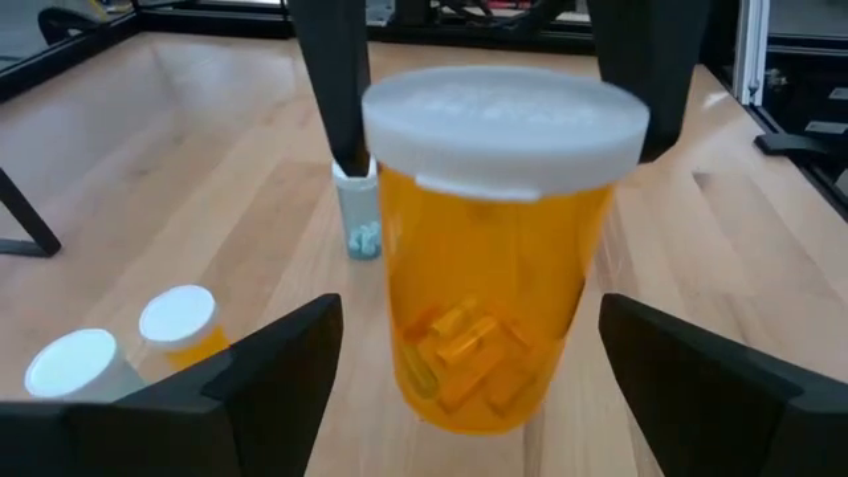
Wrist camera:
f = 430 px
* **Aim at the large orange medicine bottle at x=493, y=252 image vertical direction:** Up
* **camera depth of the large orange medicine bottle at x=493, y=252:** 2 inches
